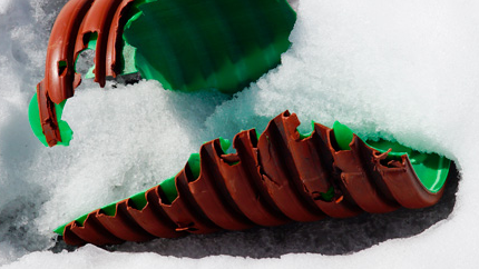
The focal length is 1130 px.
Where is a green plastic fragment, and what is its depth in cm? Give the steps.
Position in the image: (212, 32)
Endpoints: (127, 43), (294, 12)
Size in the image = √((294 - 127)² + (43 - 12)²) = 170 px
True size ≈ 18.0 cm
Depth = focal length · true size / size in the image = 1130 · 18.0 / 170 = 119.6 cm
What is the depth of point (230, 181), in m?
1.026
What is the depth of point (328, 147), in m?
0.971
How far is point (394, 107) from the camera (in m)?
1.058
